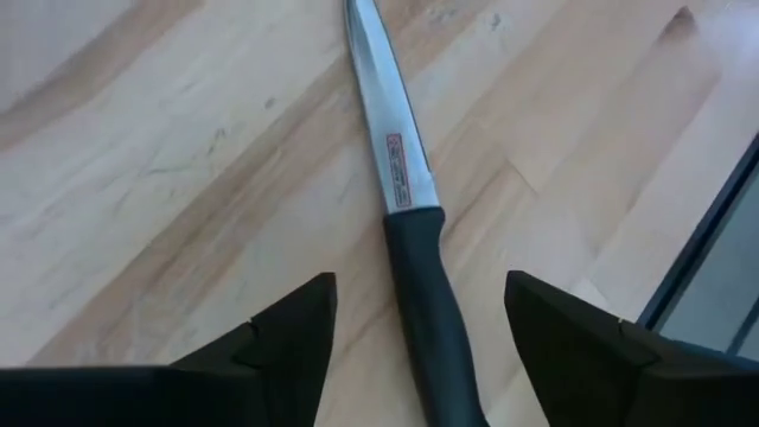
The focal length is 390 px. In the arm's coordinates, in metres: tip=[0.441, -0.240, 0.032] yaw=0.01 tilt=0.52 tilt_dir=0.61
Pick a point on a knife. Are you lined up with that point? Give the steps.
Knife: at (415, 218)
Where the gripper would land: (376, 267)
Offset right in the picture: about 0.012 m
Offset up in the picture: about 0.018 m
Picture right, in the arm's axes = (cos(yaw), sin(yaw)) = (cos(0.01), sin(0.01)) = (1.000, 0.010)
Picture up, in the arm's axes = (-sin(yaw), cos(yaw)) = (-0.010, 1.000)
Move = offset right * picture right + offset up * picture up = 0.012 * (1.000, 0.010) + 0.018 * (-0.010, 1.000) = (0.012, 0.018) m
New position = tip + move = (0.441, -0.240) + (0.012, 0.018) = (0.453, -0.222) m
Distance to move = sqrt(0.012^2 + 0.018^2) = 0.022 m
Lined up (within 0.02 m)? 0.022 >= 0.02, so no
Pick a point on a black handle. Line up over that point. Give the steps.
Black handle: at (431, 314)
Where the gripper would land: (376, 267)
Offset right in the picture: about 0.015 m
Offset up in the picture: about -0.015 m
Picture right, in the arm's axes = (cos(yaw), sin(yaw)) = (cos(0.01), sin(0.01)) = (1.000, 0.010)
Picture up, in the arm's axes = (-sin(yaw), cos(yaw)) = (-0.010, 1.000)
Move = offset right * picture right + offset up * picture up = 0.015 * (1.000, 0.010) + (-0.015) * (-0.010, 1.000) = (0.015, -0.015) m
New position = tip + move = (0.441, -0.240) + (0.015, -0.015) = (0.456, -0.255) m
Distance to move = sqrt(0.015^2 + (-0.015)^2) = 0.021 m
Lined up already (within 0.02 m)? 0.021 >= 0.02, so no
